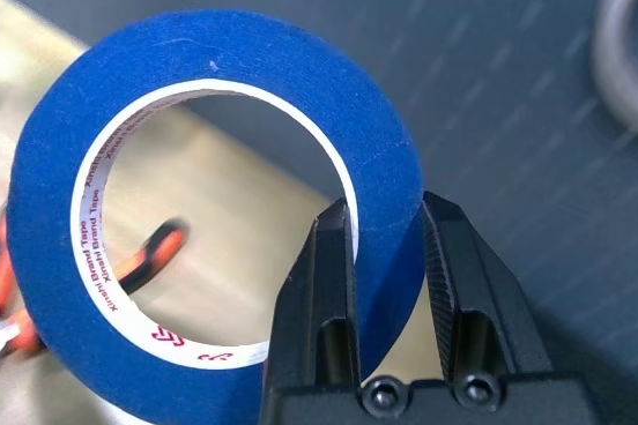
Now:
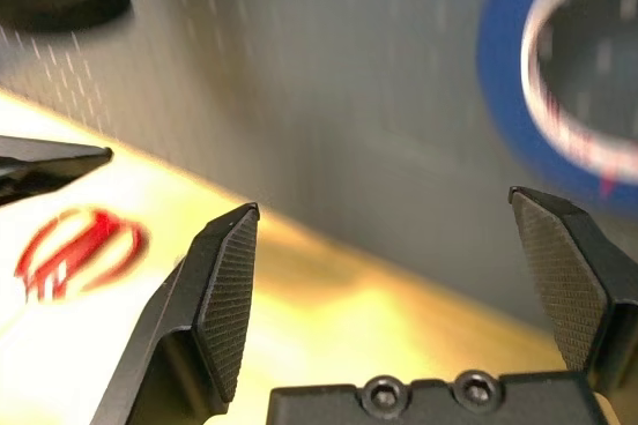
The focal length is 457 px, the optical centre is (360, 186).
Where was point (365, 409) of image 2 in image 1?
on the gripper
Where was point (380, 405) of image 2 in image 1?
on the gripper
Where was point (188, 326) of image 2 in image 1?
on the gripper
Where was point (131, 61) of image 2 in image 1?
out of view
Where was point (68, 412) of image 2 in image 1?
out of view
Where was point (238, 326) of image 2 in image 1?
on the gripper
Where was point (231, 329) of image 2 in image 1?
on the gripper
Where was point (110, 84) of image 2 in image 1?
out of view
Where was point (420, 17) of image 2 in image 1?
out of view
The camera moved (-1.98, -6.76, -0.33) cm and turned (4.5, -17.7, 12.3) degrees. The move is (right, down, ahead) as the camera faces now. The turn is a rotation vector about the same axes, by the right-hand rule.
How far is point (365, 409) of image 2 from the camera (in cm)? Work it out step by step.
Match in image 1: it moves with the camera, so can't triangulate
Depth ≈ 6.2 cm
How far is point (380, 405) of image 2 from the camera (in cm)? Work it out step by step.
Match in image 1: it moves with the camera, so can't triangulate
Depth ≈ 6.4 cm
